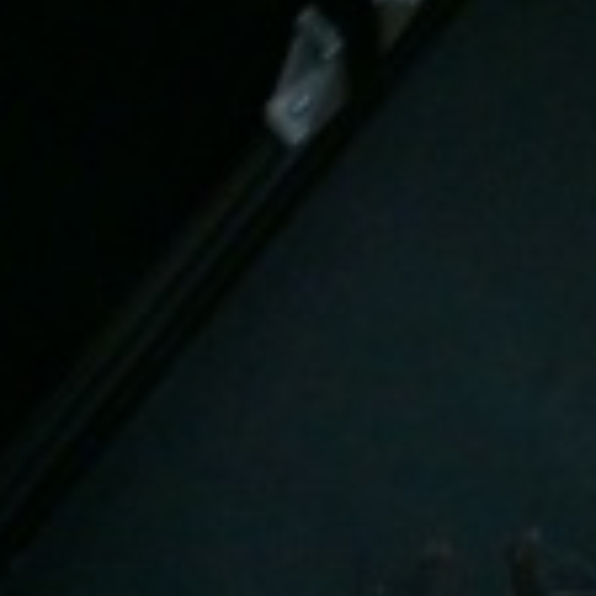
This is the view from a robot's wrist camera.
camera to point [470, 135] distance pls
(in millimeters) 378 mm.
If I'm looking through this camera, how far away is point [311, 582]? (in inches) 13.1 in.
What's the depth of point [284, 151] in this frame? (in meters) 0.374 m.
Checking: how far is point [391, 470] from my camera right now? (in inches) 13.4 in.
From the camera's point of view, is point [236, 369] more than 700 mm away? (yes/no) No.
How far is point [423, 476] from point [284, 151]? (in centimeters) 12.1 cm.
